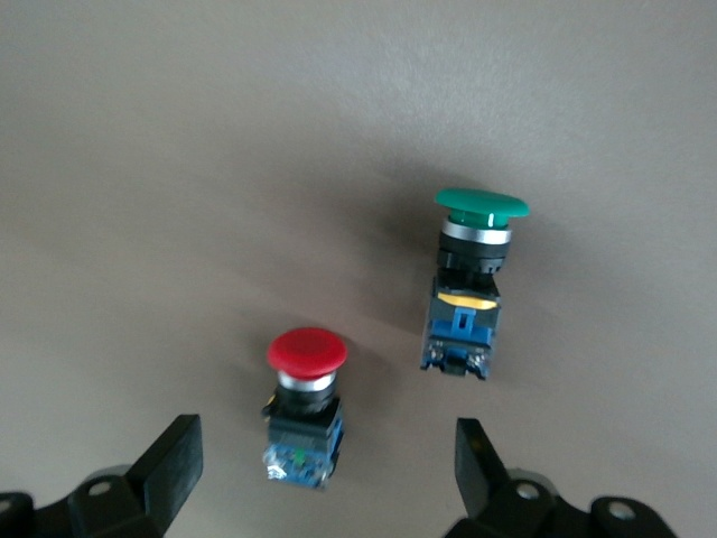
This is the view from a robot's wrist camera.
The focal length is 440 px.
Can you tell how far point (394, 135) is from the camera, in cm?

20

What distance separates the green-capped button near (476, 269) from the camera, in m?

0.18

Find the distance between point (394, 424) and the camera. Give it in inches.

9

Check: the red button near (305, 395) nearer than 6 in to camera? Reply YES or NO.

NO

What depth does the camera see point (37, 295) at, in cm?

26

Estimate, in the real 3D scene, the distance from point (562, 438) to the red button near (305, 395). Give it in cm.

14

